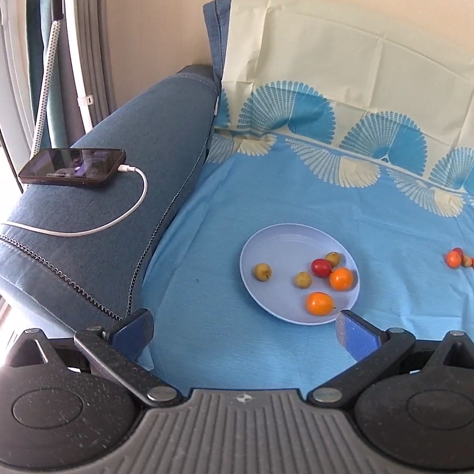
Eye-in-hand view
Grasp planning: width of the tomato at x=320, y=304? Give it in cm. 4.2 cm.
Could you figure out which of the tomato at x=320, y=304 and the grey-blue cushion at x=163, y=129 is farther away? The grey-blue cushion.
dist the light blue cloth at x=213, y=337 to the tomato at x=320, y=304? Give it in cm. 15.9 cm.
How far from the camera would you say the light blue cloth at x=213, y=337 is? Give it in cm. 37.0 cm.
